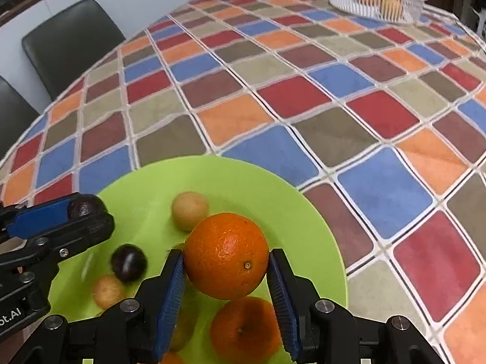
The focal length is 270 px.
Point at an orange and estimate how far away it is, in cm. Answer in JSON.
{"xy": [226, 250], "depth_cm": 10.4}
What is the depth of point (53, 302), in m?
0.158
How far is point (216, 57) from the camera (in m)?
0.374
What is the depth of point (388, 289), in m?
0.144
